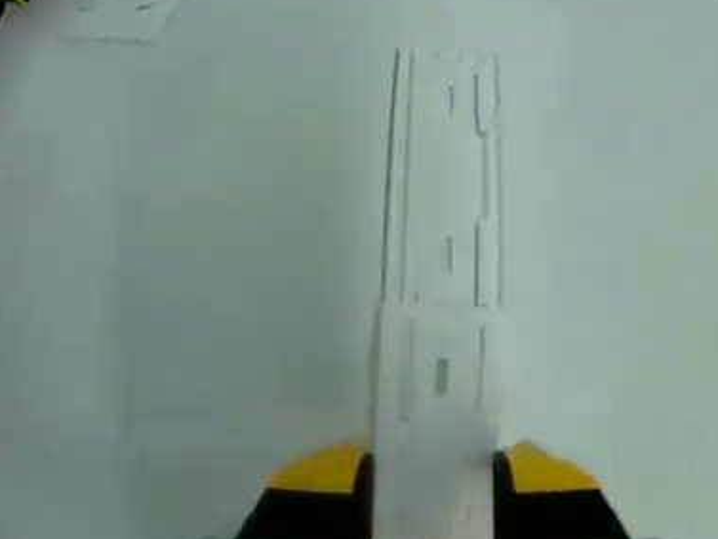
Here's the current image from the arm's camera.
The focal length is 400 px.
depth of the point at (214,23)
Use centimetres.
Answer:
about 15.5 centimetres
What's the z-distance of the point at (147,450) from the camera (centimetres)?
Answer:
about 14.0 centimetres
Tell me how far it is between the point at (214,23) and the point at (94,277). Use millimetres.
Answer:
about 125 millimetres
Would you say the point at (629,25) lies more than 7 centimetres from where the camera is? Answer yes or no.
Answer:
yes
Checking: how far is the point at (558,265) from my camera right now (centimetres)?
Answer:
about 13.4 centimetres
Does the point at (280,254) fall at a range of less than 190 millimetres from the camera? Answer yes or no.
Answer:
yes
